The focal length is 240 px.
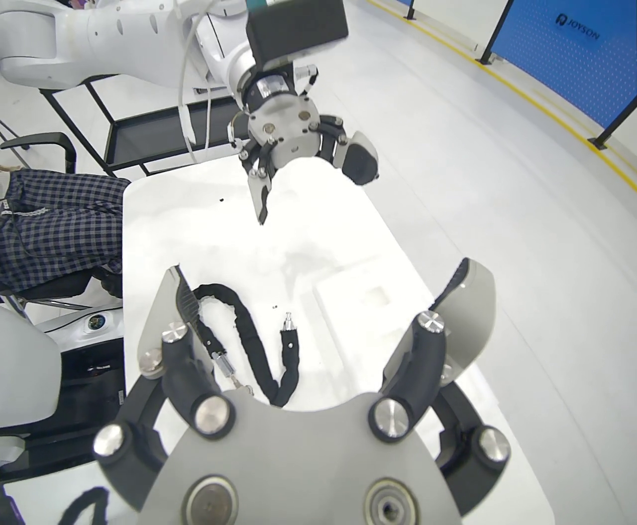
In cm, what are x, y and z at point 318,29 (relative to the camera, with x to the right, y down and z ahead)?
(0.5, -15.7, 15.9)

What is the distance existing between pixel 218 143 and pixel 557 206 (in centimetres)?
205.0

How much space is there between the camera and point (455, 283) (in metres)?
0.09

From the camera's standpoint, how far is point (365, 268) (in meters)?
0.48

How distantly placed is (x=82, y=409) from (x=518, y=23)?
406.1cm

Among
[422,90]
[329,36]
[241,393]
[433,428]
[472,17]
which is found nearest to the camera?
[241,393]

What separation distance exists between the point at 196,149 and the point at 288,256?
0.80m

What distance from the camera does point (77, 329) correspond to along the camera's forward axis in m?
0.67

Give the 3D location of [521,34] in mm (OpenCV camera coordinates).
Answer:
(2081, -2141, 2044)

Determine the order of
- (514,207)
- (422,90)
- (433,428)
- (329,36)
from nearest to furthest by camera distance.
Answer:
1. (329,36)
2. (433,428)
3. (514,207)
4. (422,90)

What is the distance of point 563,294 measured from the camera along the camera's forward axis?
44.04 inches

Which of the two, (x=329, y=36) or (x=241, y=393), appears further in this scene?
(x=329, y=36)

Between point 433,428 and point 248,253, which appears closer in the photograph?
point 433,428

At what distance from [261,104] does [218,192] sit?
1.350 feet

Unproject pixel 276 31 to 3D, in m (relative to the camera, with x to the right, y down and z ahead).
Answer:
(-0.023, -0.149, 0.153)

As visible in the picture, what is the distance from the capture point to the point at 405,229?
130.4 centimetres

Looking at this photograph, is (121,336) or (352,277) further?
(121,336)

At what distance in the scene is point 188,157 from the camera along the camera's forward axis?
1.50 meters

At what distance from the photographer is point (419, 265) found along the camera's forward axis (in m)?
1.20

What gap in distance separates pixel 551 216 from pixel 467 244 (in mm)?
689

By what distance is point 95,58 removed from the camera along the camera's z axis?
0.908ft

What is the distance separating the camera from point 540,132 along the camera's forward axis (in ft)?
5.96

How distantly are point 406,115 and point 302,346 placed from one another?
6.719ft
